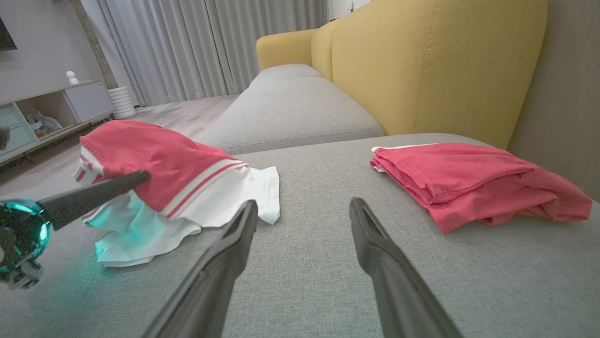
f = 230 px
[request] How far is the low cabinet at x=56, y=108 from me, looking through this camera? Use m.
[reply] Looks like 2.025 m.
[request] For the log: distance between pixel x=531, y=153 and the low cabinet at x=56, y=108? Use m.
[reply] ~3.249 m
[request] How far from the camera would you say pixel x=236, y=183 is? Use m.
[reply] 0.291 m, roughly.
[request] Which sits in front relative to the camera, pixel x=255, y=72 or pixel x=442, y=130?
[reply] I'd say pixel x=442, y=130.
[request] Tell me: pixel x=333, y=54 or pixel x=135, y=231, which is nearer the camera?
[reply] pixel x=135, y=231
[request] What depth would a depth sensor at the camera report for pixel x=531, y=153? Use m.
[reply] Roughly 0.547 m.
